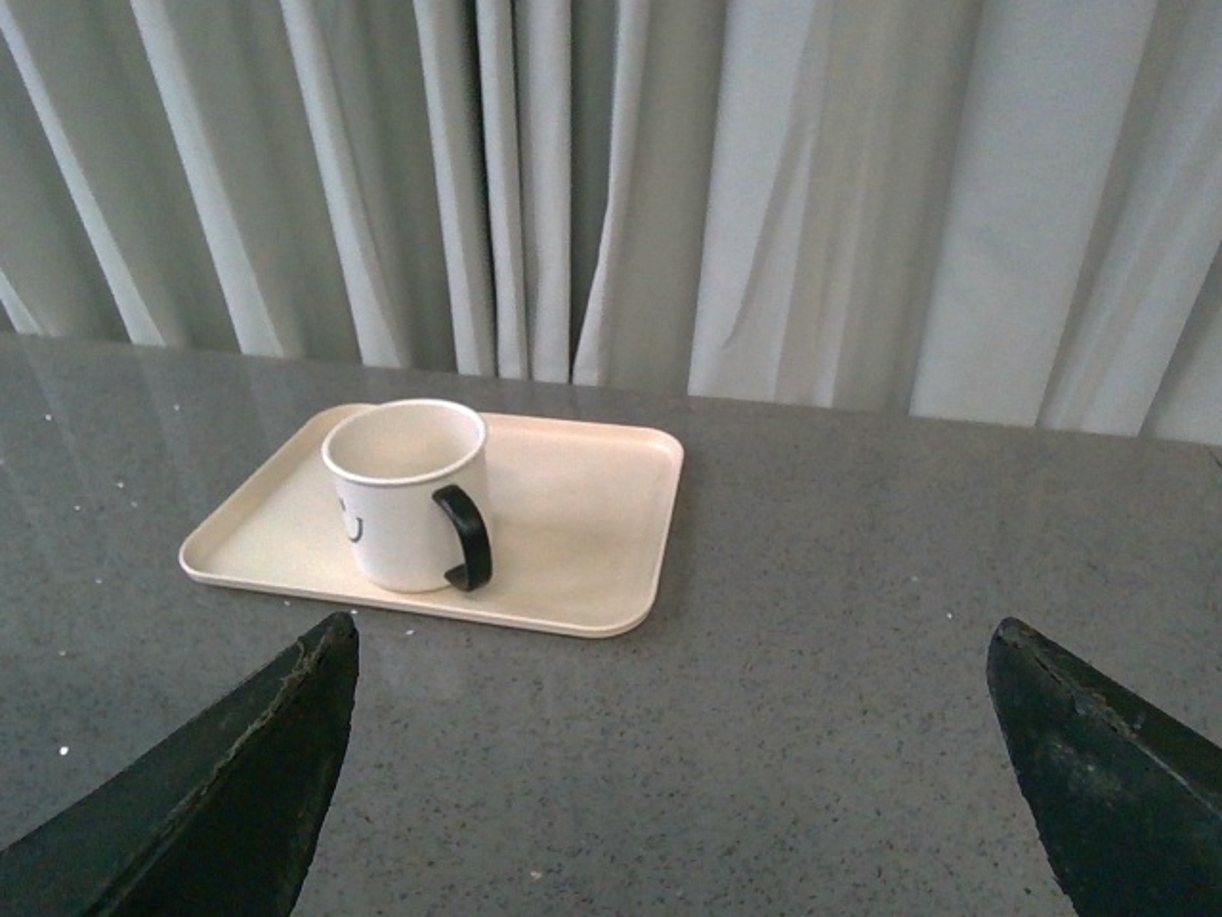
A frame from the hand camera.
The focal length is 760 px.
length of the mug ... 11.6cm.
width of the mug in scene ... 8.0cm.
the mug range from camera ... 47.4cm.
